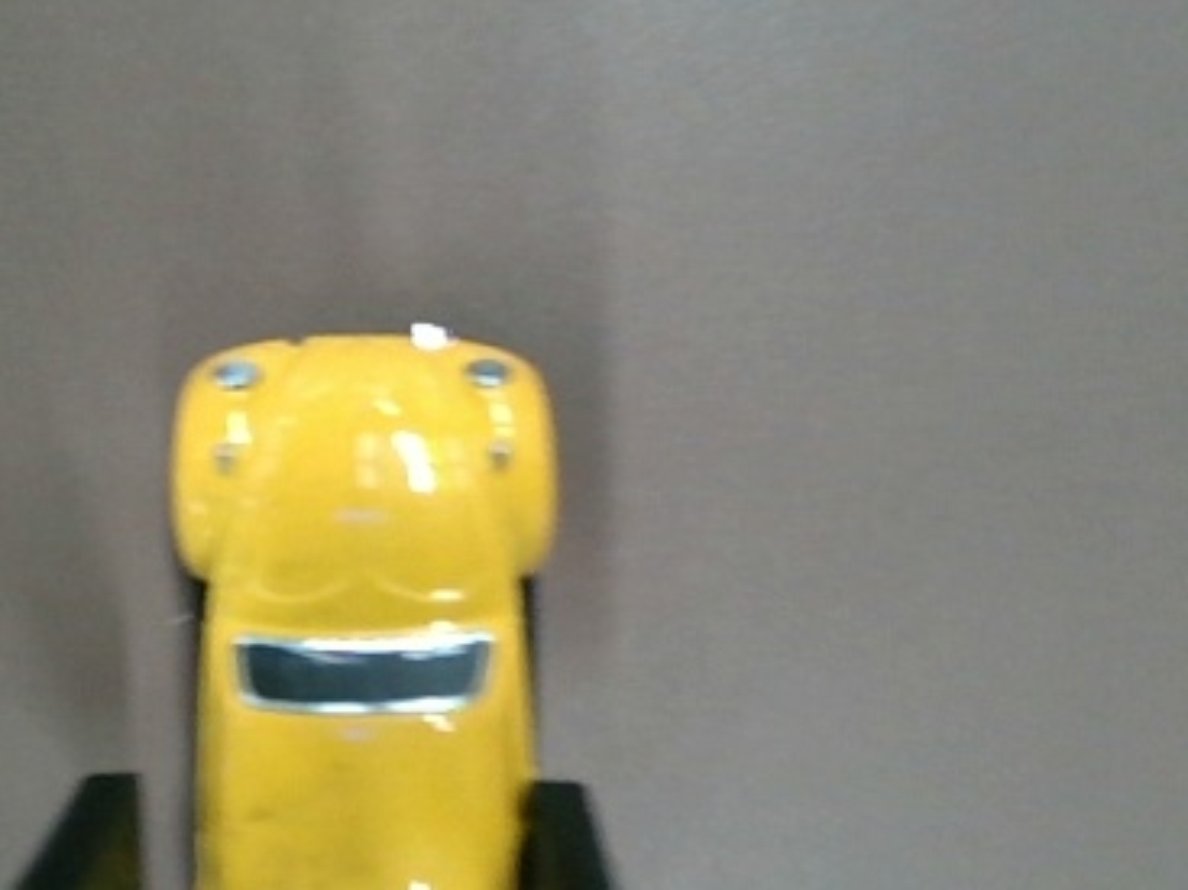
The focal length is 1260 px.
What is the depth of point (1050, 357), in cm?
16.8
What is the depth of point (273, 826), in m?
0.132
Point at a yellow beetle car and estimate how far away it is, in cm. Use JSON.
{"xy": [364, 480], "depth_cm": 13.3}
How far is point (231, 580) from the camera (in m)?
0.136
